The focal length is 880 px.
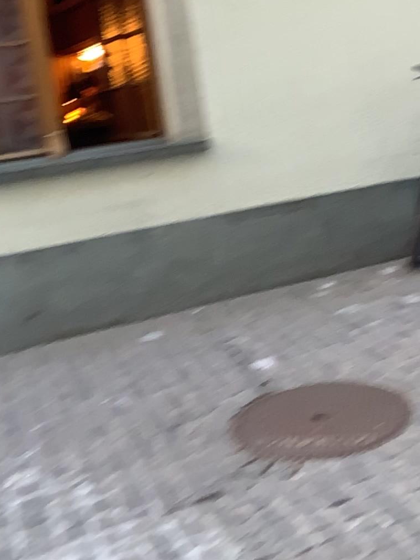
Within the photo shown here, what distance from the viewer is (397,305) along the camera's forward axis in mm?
4788

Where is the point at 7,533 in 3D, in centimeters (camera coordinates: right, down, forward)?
(-67, 83, 306)

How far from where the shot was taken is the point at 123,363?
4.60 meters

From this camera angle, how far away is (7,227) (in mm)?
5008

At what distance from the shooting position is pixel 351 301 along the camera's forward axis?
16.4 feet

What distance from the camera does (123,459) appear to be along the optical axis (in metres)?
3.49

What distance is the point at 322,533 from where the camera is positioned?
268cm

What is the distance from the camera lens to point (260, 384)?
4024 millimetres

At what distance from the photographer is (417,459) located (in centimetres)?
305

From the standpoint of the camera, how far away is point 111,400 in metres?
4.11
